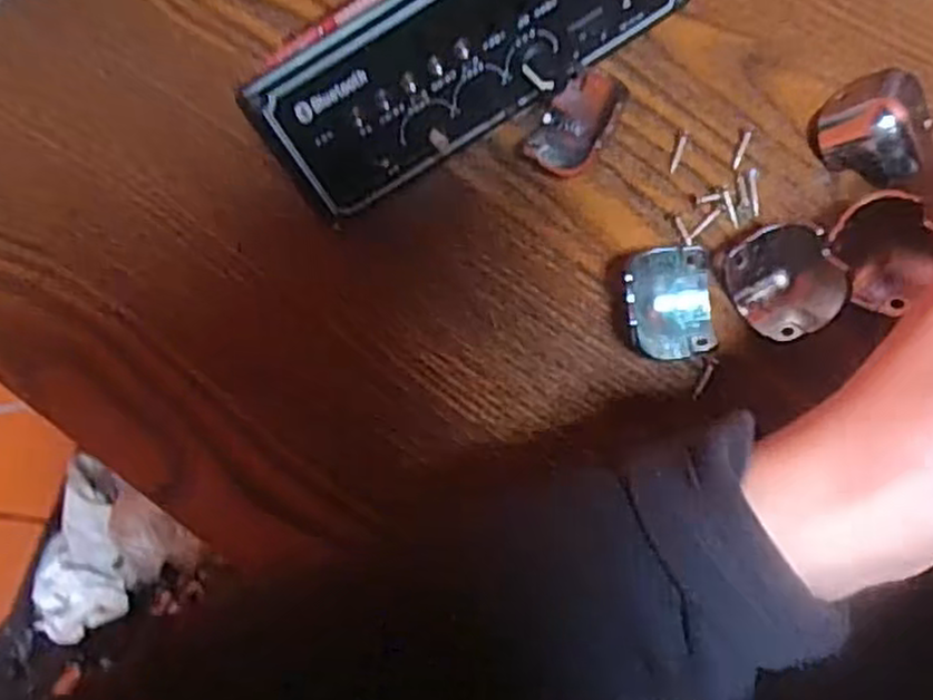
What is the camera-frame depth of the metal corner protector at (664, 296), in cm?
26.8
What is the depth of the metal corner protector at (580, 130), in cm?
28.5
